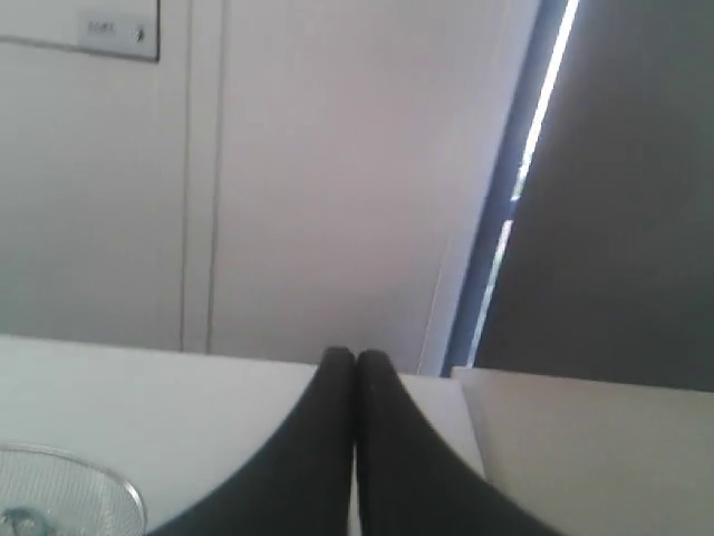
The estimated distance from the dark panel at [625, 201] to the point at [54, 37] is 37.1 inches.
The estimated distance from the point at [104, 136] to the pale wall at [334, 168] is 15.0 inches.
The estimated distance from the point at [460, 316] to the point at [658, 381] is 14.4 inches.
